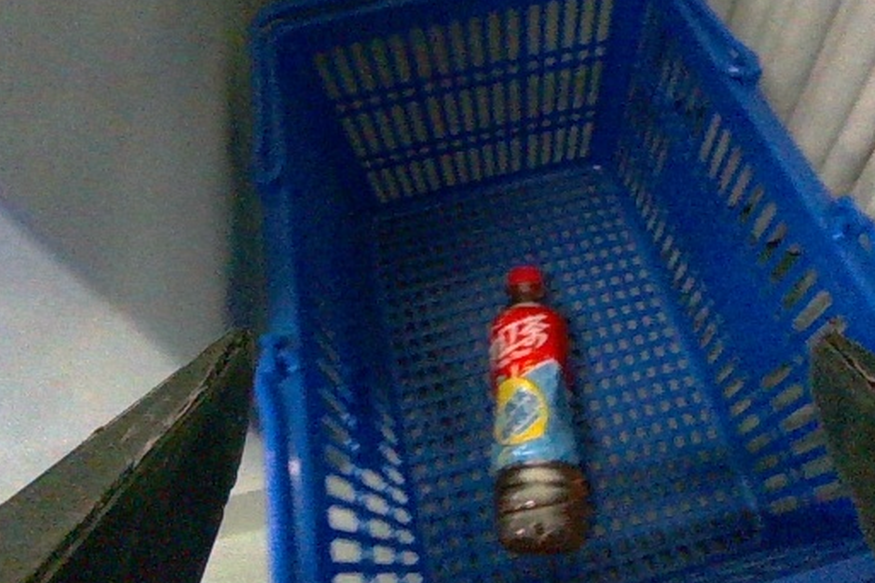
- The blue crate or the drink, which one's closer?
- It's the drink.
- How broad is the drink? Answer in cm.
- 5.8 centimetres
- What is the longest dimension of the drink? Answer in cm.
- 23.6 centimetres or so.
